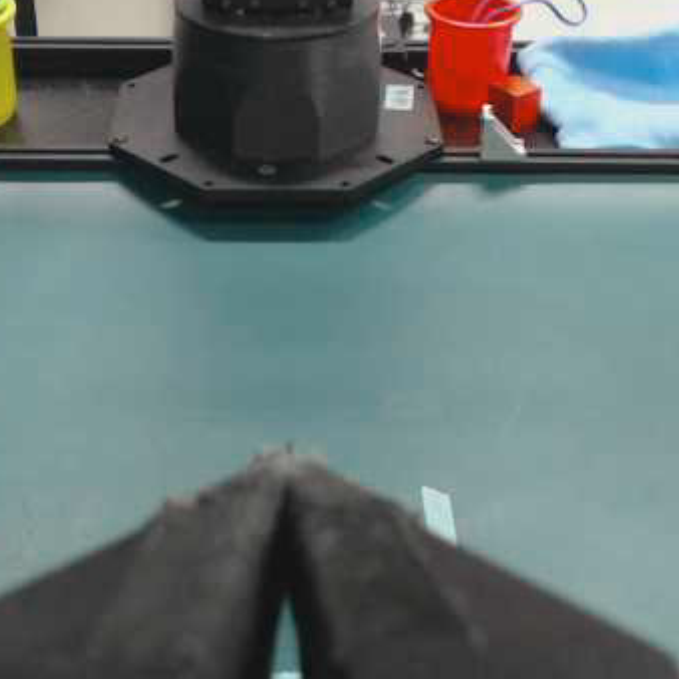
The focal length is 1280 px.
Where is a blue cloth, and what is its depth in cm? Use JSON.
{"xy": [647, 83], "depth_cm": 79.4}
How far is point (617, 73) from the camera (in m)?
0.793
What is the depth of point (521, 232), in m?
0.685
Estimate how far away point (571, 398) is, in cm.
56.8
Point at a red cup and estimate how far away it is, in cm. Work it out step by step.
Location: (469, 51)
Edges: (428, 53), (509, 53)
Span in pixels = 509 − 428 = 81 px
True span ≈ 4.7 cm
Distance = focal length × true span ÷ span in pixels = 1280 × 4.7 ÷ 81 = 74.3 cm
